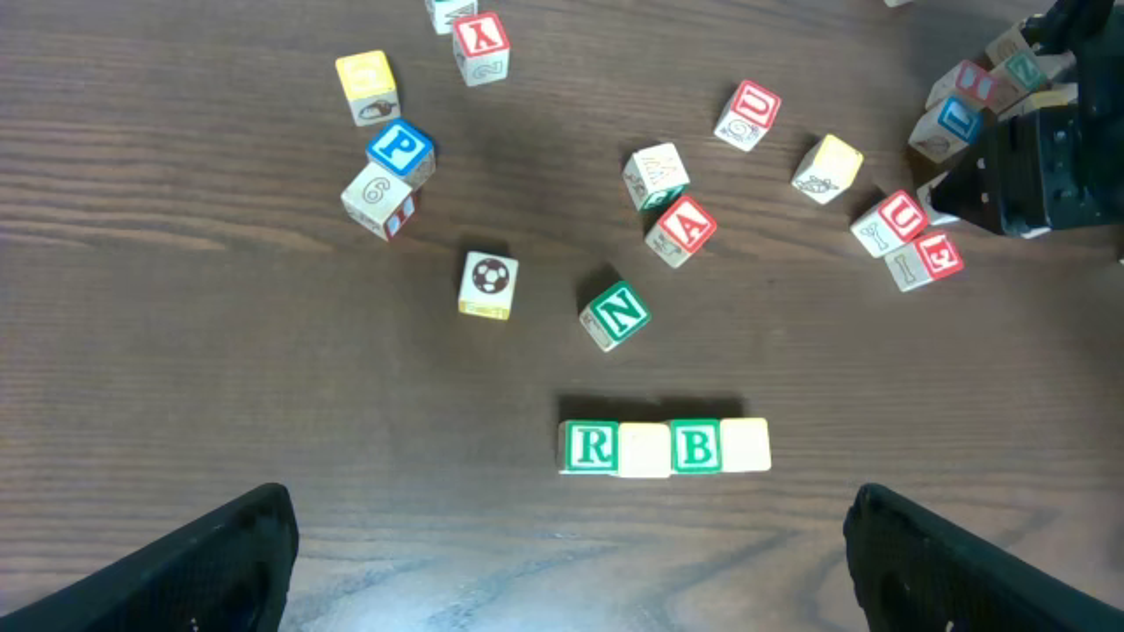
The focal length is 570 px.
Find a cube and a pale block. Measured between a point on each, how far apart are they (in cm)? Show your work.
Cube: pixel (364, 69), depth ≈ 34.8 cm
Pale block: pixel (645, 438), depth ≈ 32.2 cm
Difference in the image plane ≈ 27.7 cm
Depth difference = 34.8 − 32.2 = 2.6 cm
Straight-line distance = √(difference in the image plane² + depth difference²) = √(27.7² + 2.6²) = 27.8 cm
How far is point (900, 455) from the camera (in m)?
0.38
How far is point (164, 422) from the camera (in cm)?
31.1
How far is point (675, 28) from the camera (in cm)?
43.2
